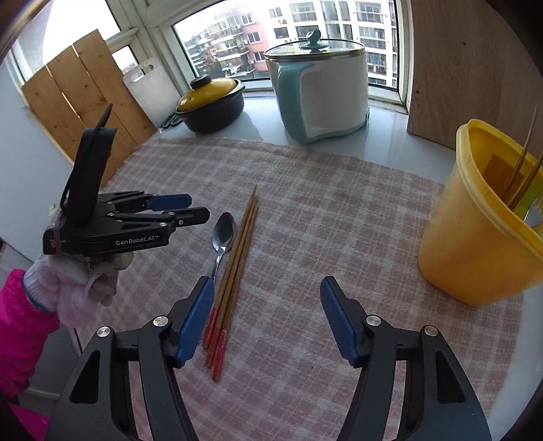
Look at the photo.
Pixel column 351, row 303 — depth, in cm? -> The camera is 8.3 centimetres from pixel column 351, row 303.
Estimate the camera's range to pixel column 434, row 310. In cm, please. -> It's 15.0 centimetres away.
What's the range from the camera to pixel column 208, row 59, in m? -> Approximately 0.486 metres.
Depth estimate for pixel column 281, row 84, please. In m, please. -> It's about 0.223 metres away.
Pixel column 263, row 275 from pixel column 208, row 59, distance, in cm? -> Best guess: 66.3 centimetres.
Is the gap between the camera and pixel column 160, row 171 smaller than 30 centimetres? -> no
